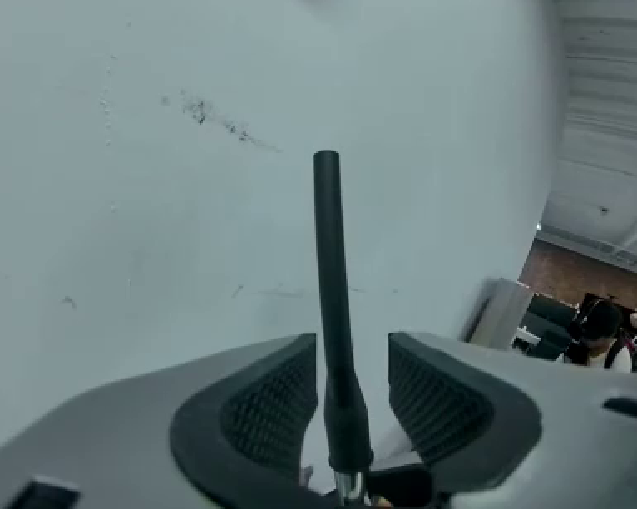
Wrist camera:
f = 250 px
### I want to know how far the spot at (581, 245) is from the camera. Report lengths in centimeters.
About 370.9 cm.

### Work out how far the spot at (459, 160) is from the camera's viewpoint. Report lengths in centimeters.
I'd say 43.6 cm.

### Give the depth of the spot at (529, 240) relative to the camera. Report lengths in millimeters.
1293 mm or so.

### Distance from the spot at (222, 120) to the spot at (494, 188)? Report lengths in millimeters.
Estimated: 737 mm.

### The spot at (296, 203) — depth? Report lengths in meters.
0.273 m or so.

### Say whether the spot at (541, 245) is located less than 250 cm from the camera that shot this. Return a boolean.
false

